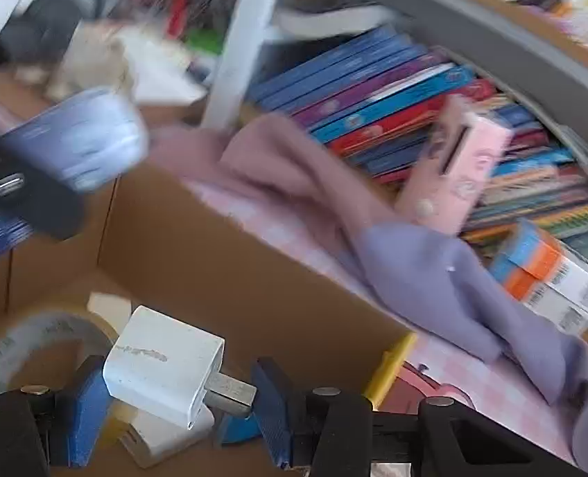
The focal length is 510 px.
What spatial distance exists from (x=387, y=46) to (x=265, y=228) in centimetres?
29.0

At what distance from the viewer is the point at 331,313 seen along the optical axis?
0.313 m

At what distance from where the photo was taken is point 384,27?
2.071 feet

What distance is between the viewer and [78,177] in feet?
0.496

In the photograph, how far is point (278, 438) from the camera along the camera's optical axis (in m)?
0.104

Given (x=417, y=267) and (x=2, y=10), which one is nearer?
(x=417, y=267)

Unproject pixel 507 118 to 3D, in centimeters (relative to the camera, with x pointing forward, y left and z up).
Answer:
(57.9, -26.5, 14.1)

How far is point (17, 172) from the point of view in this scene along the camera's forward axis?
0.327 ft

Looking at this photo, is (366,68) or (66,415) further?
(366,68)

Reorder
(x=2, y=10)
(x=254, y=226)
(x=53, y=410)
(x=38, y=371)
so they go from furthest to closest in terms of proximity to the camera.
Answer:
1. (x=2, y=10)
2. (x=254, y=226)
3. (x=38, y=371)
4. (x=53, y=410)

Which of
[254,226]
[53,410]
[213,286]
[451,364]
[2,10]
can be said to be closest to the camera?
[53,410]

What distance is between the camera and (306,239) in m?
0.572

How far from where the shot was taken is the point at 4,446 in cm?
6.5

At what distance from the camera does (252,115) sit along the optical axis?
27.69 inches

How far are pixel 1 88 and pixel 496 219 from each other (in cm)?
63.3

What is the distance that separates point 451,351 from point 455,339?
1.3 cm

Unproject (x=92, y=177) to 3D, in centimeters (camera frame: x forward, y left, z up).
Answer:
(15.6, 6.4, 2.0)

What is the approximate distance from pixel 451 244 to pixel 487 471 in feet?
1.553

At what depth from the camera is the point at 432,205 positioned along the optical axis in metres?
0.571

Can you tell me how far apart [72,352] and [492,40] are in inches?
26.92

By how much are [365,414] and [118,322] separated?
0.252 meters

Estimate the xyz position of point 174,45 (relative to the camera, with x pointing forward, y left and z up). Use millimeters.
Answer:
(582, 136, 234)

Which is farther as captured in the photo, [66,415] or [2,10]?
[2,10]
